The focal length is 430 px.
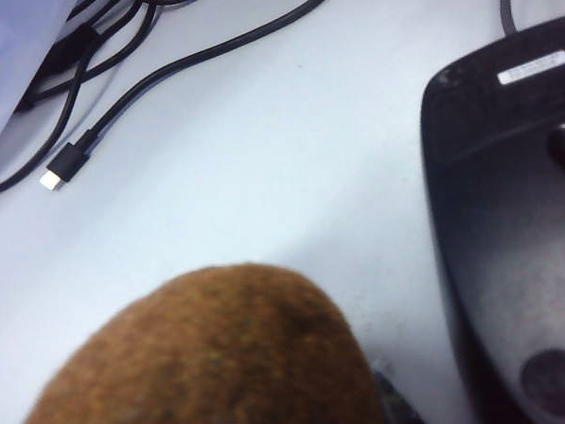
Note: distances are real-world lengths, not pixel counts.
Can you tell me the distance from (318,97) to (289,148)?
0.022 m

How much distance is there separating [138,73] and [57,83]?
70mm

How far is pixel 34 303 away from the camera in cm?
17.0

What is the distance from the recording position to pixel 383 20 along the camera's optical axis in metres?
0.159

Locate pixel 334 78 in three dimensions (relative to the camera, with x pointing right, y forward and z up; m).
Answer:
(0.019, 0.156, 0.048)

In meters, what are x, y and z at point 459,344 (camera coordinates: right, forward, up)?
(0.038, 0.092, -0.028)

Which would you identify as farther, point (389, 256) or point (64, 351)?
point (64, 351)

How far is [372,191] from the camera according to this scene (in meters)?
0.126

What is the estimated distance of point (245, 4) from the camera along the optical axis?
20.7cm

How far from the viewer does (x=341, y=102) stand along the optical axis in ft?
0.488

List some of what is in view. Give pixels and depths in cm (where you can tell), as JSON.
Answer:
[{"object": "USB plug", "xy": [56, 177], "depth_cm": 20.3}, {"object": "upside-down mouse", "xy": [505, 225]}, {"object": "kiwi", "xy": [213, 367]}]

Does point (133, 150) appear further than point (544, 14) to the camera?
Yes

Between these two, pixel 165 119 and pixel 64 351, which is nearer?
pixel 64 351

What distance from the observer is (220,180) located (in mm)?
157

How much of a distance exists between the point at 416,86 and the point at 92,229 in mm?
135

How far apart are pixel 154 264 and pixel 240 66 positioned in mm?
91

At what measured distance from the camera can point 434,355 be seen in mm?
98

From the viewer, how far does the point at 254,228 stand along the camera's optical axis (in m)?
0.139
